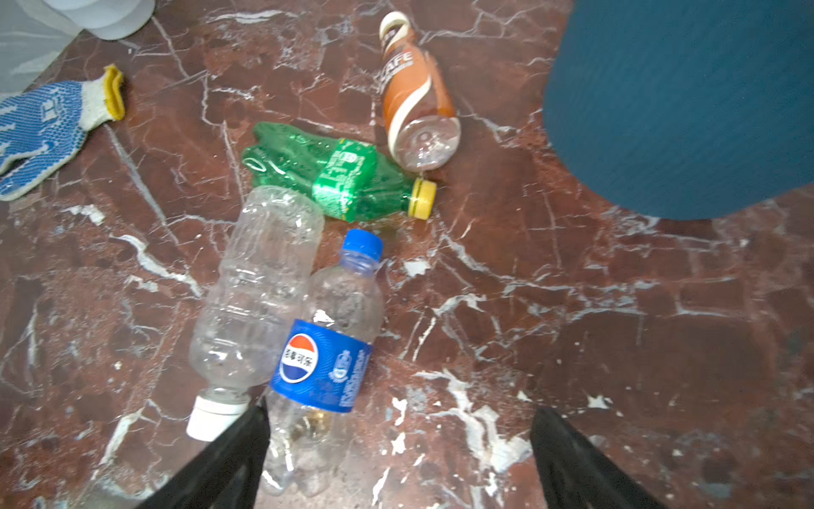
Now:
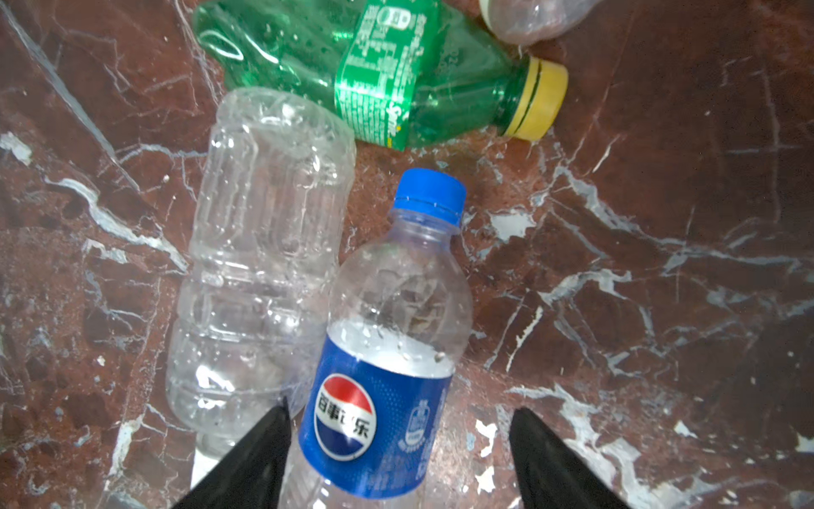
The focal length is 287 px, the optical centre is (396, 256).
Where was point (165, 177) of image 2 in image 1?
[198, 235]
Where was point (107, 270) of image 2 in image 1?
[140, 297]
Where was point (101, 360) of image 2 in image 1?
[117, 365]
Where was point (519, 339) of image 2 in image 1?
[421, 338]
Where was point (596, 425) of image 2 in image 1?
[470, 396]
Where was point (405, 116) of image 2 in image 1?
[349, 203]
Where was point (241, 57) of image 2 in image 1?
[263, 170]
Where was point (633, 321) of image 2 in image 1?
[488, 325]
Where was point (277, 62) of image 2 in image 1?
[284, 174]
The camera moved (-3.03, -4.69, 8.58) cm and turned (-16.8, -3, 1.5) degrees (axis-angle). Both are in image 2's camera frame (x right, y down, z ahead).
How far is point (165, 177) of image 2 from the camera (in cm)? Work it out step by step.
Same point in image 1: (198, 235)
Lens distortion: small
Corrected for the turn = (198, 235) rotated by (16.8, 3, -1.5) degrees = (206, 154)
Disparity in x = 206 − 165 = 41 px
Pixels from centre = 206 − 396 = -190 px
Depth = (focal length × move right − pixels from centre × move ahead) / disparity = (287 × (-3.03) − (-190) × 8.58) / 41 = (-869.61 − (-1630.2)) / 41 = 760.59 / 41 = 18.6 cm
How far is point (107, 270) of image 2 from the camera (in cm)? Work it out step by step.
Same point in image 1: (140, 297)
Lens distortion: small
Corrected for the turn = (140, 297) rotated by (16.8, 3, -1.5) degrees = (166, 219)
Disparity in x = 166 − 107 = 59 px
Pixels from centre = 166 − 396 = -230 px
Depth = (focal length × move right − pixels from centre × move ahead) / disparity = (287 × (-3.03) − (-230) × 8.58) / 59 = (-869.61 − (-1973.4)) / 59 = 1103.79 / 59 = 18.7 cm
